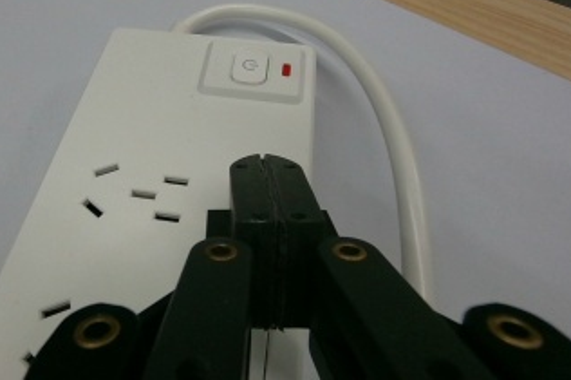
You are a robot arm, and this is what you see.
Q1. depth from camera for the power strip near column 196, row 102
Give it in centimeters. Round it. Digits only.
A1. 14

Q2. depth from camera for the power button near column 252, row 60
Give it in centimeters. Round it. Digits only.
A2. 15

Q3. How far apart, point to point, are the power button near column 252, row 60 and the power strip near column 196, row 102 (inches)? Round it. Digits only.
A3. 1

